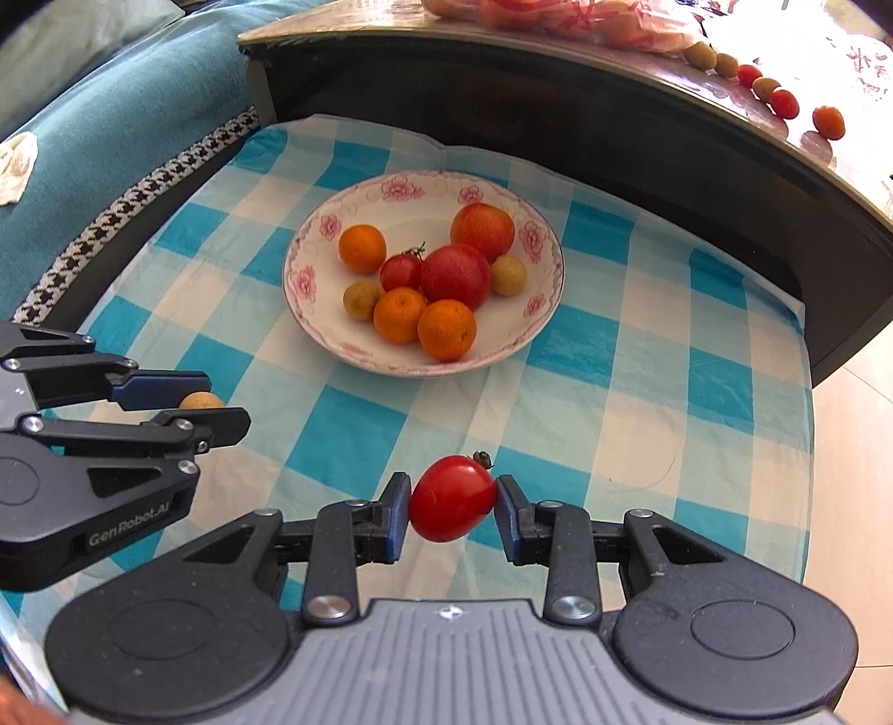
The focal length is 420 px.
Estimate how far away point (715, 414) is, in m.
0.240
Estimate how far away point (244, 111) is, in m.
0.341
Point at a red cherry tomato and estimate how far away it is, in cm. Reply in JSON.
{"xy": [454, 497], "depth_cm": 13.3}
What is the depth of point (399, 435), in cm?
23.9
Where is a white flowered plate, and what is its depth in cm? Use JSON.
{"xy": [313, 245], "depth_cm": 27.3}
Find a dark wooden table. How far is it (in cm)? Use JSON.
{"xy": [614, 129], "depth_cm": 24.4}
